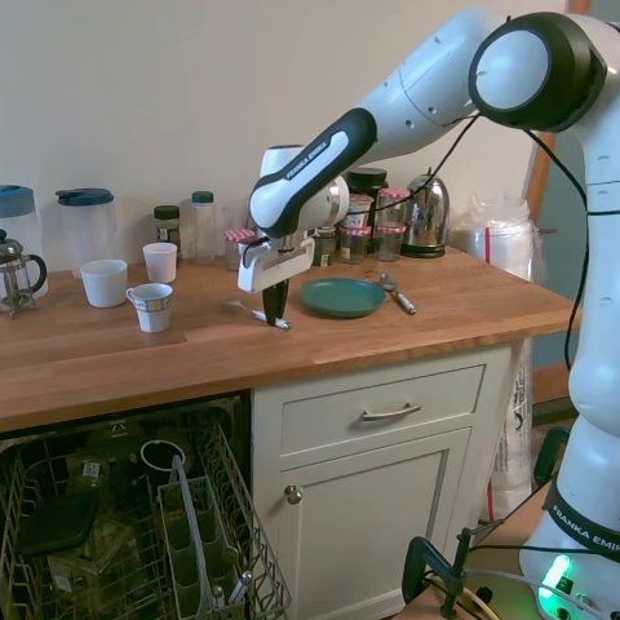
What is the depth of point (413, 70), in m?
0.619
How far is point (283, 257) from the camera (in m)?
0.978
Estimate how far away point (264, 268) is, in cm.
94.1
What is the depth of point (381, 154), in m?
0.686
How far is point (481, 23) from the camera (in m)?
0.561
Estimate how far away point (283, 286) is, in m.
1.016
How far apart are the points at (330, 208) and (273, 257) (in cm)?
16.0
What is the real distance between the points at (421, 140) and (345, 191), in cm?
18.8
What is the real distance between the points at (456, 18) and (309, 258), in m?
0.525
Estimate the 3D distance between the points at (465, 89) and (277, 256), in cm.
43.7
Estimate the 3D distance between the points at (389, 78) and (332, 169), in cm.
13.2
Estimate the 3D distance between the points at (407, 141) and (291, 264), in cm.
37.5
